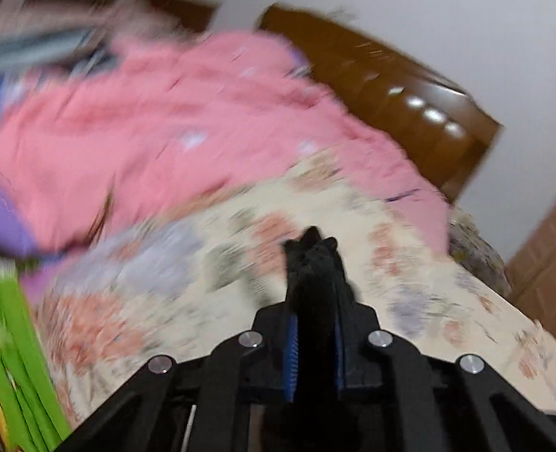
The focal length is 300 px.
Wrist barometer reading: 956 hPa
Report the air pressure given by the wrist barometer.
The wrist barometer reads 956 hPa.

The pink blanket at 166,134 or the spot at 196,268, which one's closer?
The spot at 196,268.

how much behind the spot at 354,49 is the spot at 148,6
About 0.80 meters.

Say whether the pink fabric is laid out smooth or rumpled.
Rumpled

Need the closer of the floral sheet at 204,269 and the brown wooden headboard at 396,95 to the camera.
The floral sheet.

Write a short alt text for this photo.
A dark gripper in front of a bed with a flower-patterned sheet, a crumpled pink blanket and a brown wooden headboard.

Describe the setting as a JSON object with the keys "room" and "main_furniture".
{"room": "bedroom", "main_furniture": "bed"}

